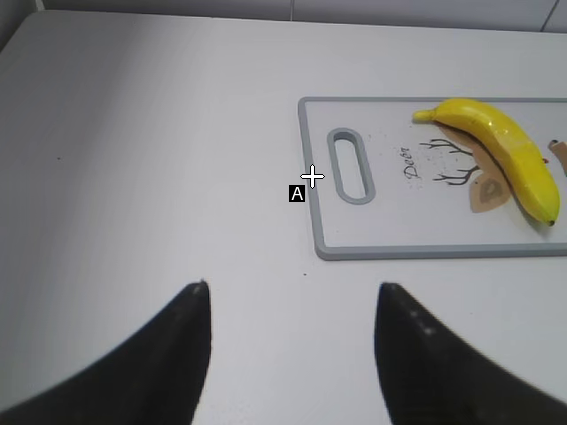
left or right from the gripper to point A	right
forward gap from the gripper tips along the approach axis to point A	33.2 centimetres
